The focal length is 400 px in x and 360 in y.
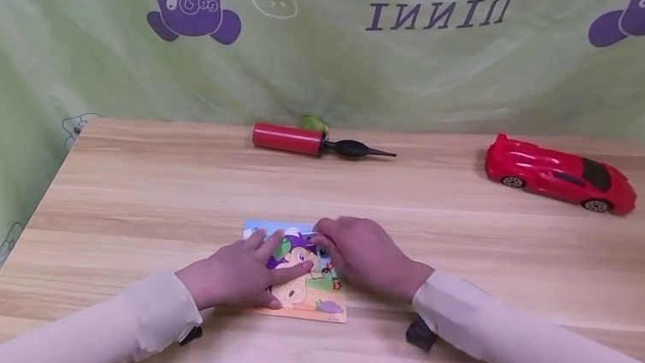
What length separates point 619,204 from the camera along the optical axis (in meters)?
0.679

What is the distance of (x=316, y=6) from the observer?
1.688ft

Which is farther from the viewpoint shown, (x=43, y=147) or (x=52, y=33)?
(x=43, y=147)

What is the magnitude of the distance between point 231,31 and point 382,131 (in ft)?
1.119

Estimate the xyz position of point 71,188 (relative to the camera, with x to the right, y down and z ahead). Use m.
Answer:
(-0.421, 0.016, 0.614)

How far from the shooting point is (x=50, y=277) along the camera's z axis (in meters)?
0.515

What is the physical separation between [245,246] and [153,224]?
0.168 meters

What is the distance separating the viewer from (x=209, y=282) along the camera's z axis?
421 millimetres

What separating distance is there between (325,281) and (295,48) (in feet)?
1.228

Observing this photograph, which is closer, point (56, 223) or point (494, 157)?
point (56, 223)

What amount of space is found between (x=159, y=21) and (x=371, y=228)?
0.428 metres

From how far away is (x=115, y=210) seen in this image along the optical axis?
0.601 m

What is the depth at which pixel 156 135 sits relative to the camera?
705mm

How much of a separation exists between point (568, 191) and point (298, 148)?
0.407 m

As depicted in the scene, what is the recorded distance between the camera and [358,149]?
710mm

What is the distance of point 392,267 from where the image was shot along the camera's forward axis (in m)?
0.495

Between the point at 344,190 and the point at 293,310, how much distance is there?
0.226m

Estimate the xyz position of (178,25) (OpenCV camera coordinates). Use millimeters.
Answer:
(-204, -248, 527)

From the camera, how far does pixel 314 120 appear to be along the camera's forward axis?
0.724m

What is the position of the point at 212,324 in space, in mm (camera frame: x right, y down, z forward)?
(-141, 201, 512)
